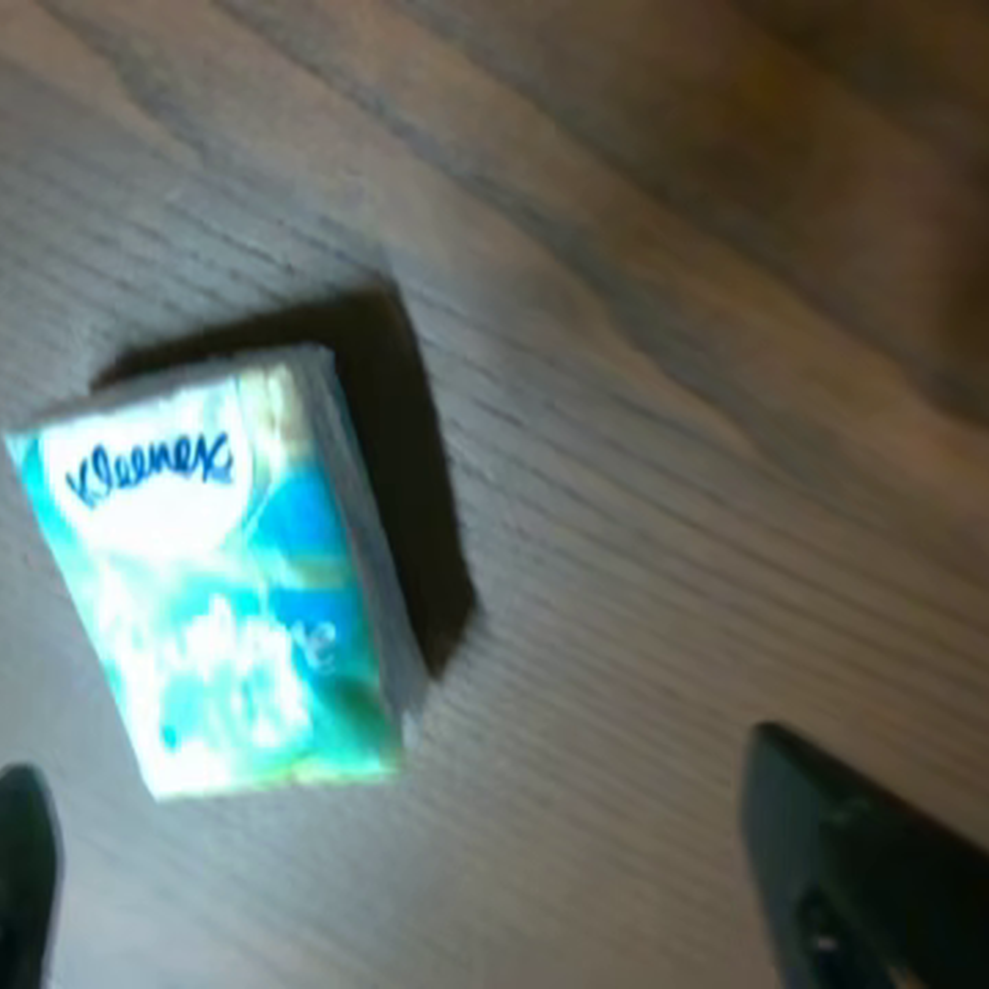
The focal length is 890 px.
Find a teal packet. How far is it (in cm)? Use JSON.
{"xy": [193, 476], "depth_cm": 13.7}
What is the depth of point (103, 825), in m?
0.218
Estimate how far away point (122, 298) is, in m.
0.159
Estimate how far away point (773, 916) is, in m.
0.087
